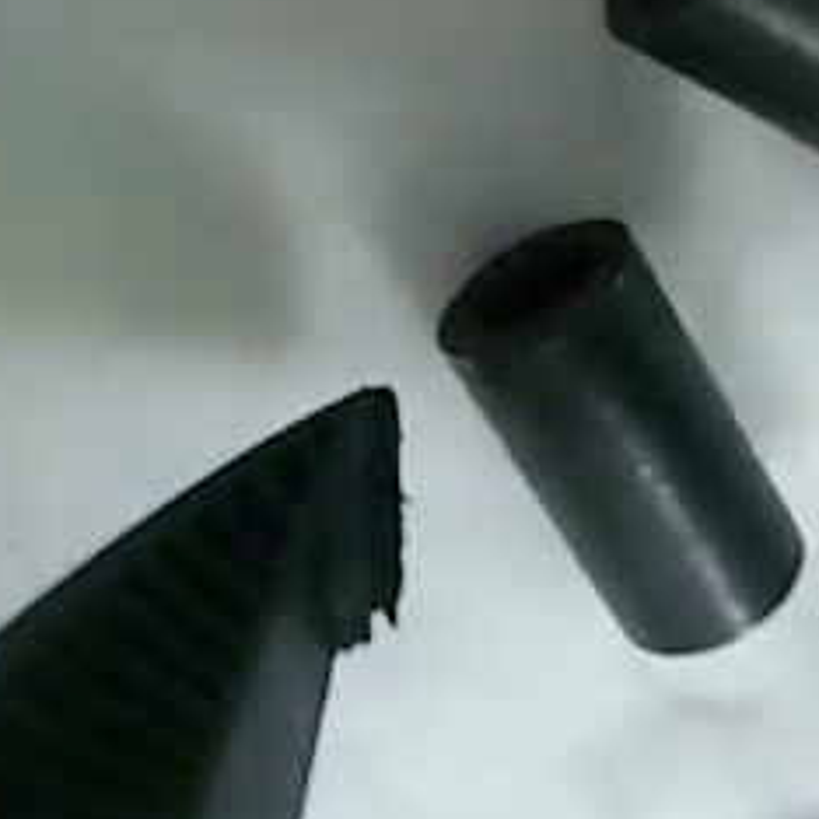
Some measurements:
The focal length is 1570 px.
At its longest, the black sleeve measures roughly 42 mm.
The width of the black sleeve is 19 mm.
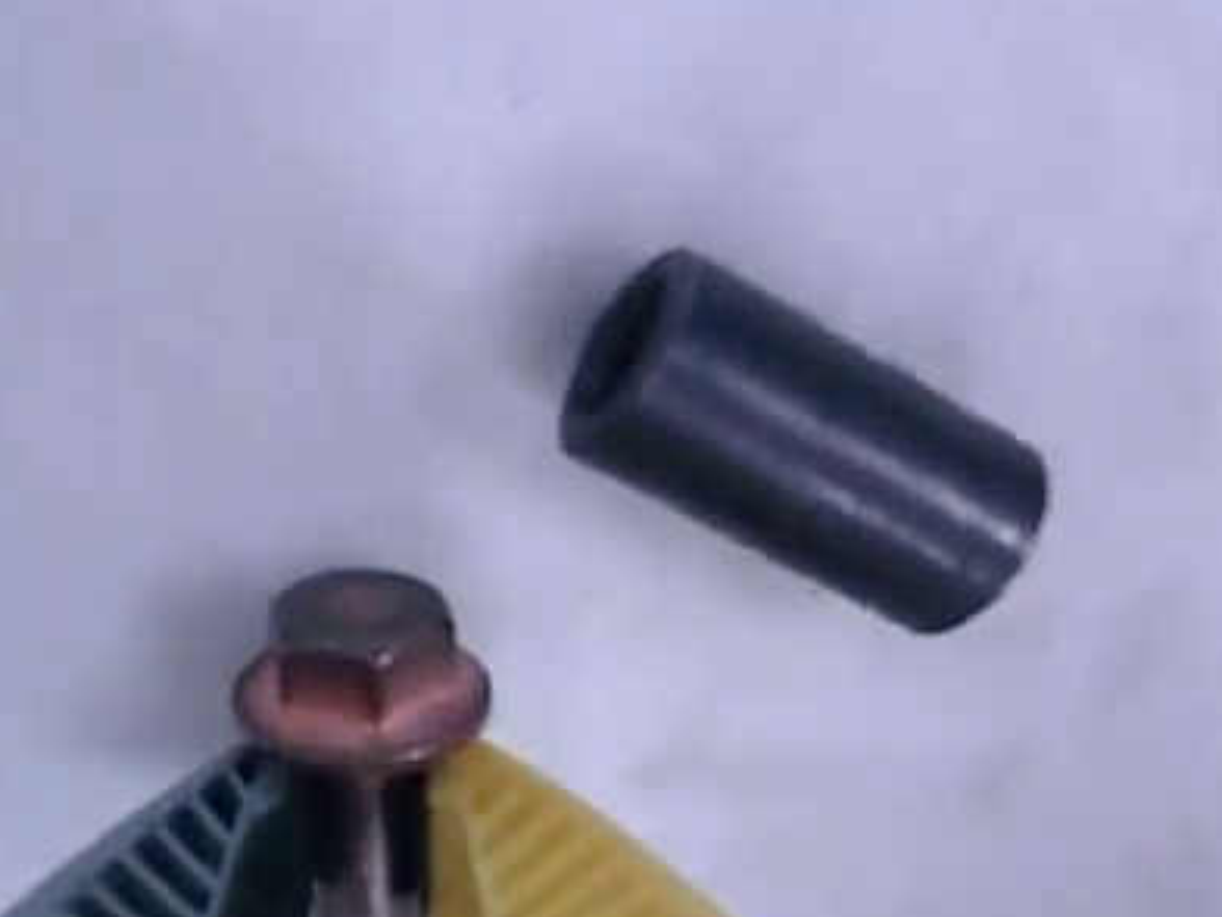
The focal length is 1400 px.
At its longest, the loose black sleeve measures roughly 40 mm.
The width of the loose black sleeve is 18 mm.
